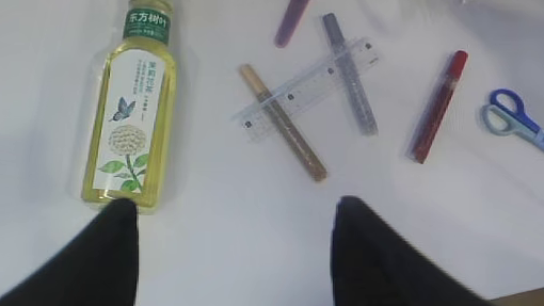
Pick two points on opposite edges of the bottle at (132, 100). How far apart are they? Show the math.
Physical size ≈ 6.3 cm
Edges: (99, 95), (173, 108)
Apparent size = √((173 − 99)² + (108 − 95)²) = 75 px
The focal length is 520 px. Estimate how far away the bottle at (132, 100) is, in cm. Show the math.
Depth = focal length × physical size / apparent size = 520 × 6.3 / 75 = 43.7 cm
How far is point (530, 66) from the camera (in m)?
0.555
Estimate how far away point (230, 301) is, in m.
0.441
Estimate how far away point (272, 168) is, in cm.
48.3
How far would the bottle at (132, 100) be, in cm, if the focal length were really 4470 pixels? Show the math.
Depth = focal length × physical size / apparent size = 4470 × 6.3 / 75 = 375.5 cm
